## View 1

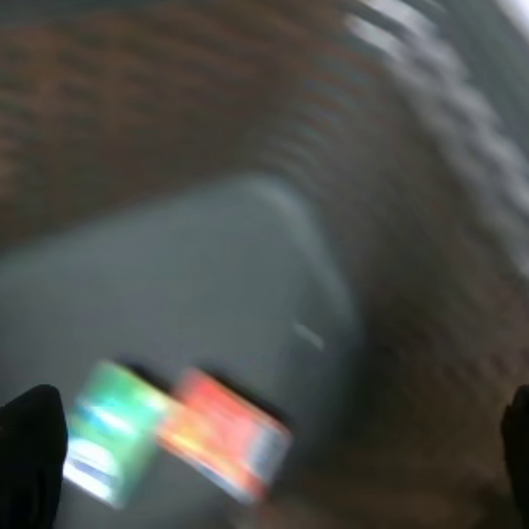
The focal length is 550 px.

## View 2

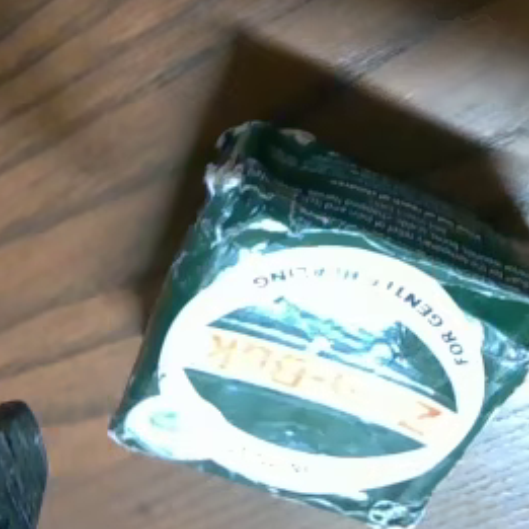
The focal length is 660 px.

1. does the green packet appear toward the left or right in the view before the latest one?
left
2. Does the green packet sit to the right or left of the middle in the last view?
right
